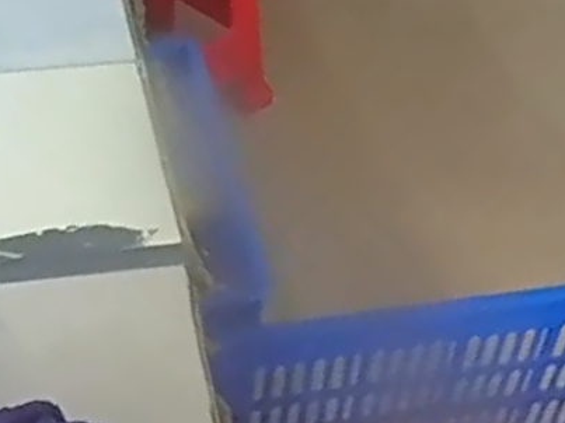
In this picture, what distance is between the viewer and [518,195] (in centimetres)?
184.0

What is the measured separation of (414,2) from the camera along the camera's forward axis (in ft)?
7.393

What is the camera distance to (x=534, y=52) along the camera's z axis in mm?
1995

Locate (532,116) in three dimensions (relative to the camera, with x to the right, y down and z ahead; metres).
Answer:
(0.469, -0.177, 1.918)

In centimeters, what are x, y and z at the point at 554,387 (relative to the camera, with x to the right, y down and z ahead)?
(28.1, 18.3, 104.9)

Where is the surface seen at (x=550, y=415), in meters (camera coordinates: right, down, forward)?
(0.287, 0.220, 1.085)

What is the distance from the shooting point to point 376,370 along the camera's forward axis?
956 millimetres

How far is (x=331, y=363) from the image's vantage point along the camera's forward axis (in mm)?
927

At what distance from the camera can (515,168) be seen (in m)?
1.872

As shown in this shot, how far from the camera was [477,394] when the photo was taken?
1.001m

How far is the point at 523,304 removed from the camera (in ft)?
3.124

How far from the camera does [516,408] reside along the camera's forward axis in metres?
1.041
